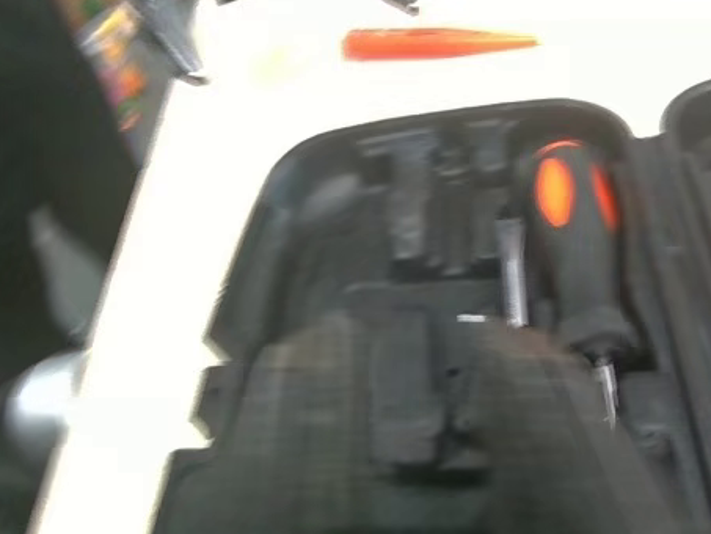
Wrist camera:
Tell me whether the spot at pixel x=280, y=387 is closer to the camera than the spot at pixel x=153, y=401. True or false? true
What distance separates the spot at pixel x=267, y=179 from the camera? Measure in cm. 24.8 cm
What is the depth value of the spot at pixel x=372, y=297? Measure in cm. 21.8 cm
What's the distance to the spot at pixel x=528, y=314 from the camera position? Measure in cm. 19.1 cm
Say how much deeper the spot at pixel x=46, y=402 sits than the spot at pixel x=176, y=314. Measure in cm. 7.8 cm
